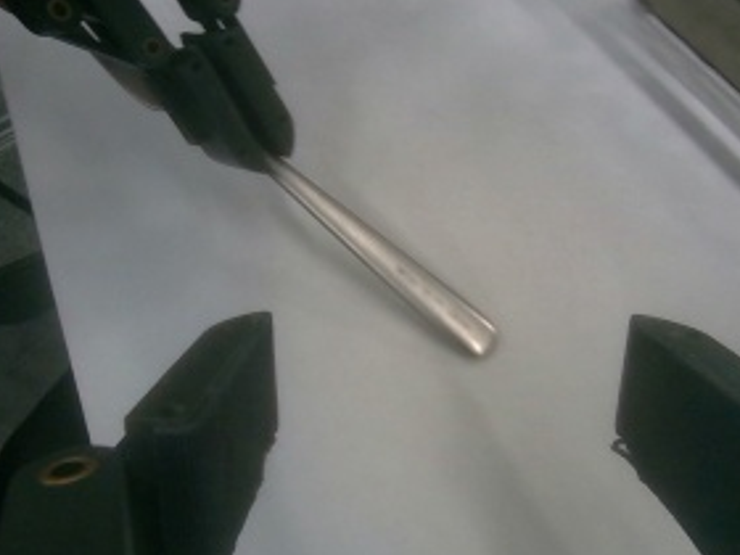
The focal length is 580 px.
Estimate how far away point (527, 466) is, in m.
0.166
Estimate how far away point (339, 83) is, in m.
0.234
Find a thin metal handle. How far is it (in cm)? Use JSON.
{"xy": [403, 273], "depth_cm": 19.4}
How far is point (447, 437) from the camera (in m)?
0.172
